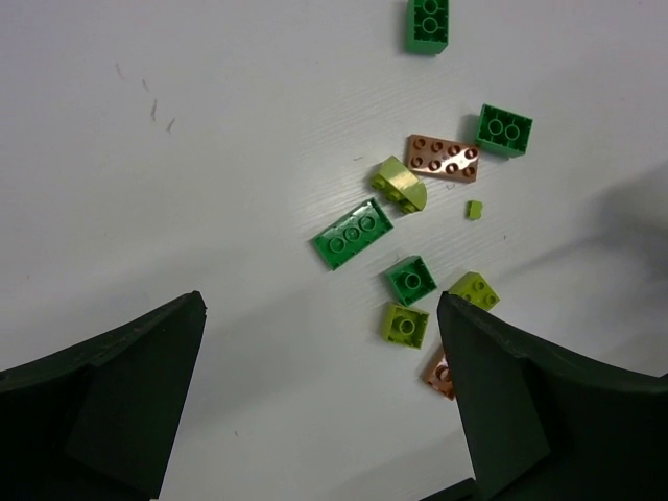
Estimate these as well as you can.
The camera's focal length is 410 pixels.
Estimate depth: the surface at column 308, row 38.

Close to 34.3cm.

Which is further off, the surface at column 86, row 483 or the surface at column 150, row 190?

Probably the surface at column 150, row 190.

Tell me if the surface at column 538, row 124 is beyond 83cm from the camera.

no

